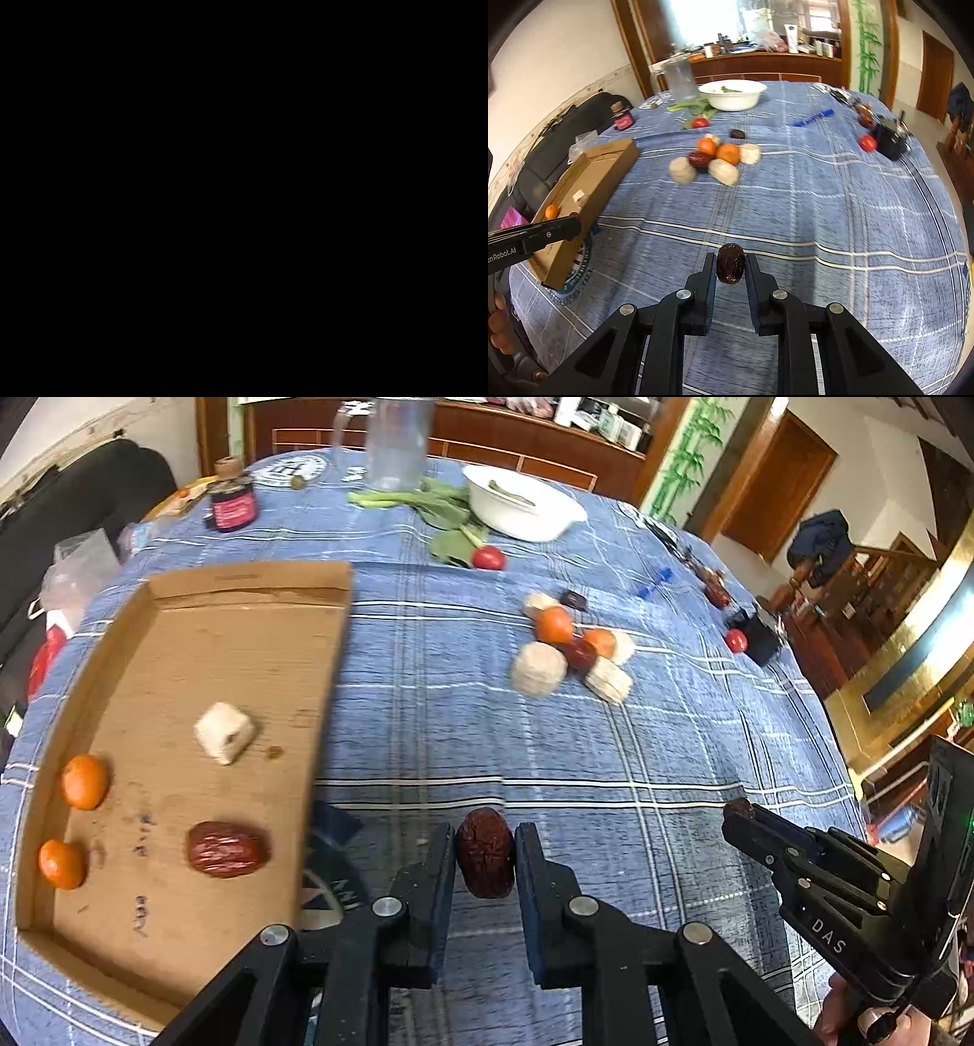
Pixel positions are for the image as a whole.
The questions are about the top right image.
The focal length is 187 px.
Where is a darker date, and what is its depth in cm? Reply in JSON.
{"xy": [730, 264], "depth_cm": 11.6}
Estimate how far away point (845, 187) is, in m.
0.198
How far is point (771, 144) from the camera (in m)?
0.274
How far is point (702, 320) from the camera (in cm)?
6.6
